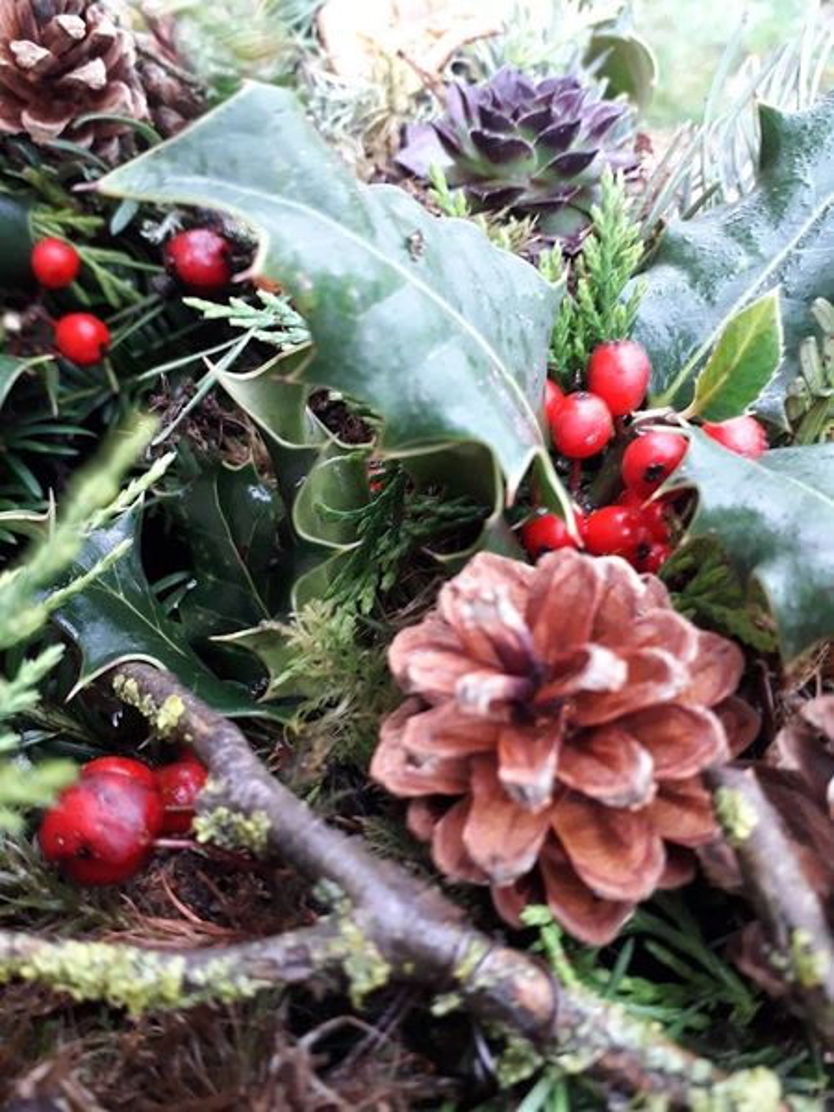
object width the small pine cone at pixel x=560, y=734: 2.0 inches.
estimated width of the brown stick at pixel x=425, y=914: 0.4 inches.
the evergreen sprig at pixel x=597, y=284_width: 0.6 inches.
